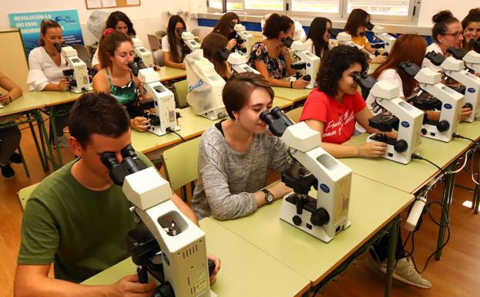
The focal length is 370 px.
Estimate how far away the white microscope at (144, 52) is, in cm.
369.1
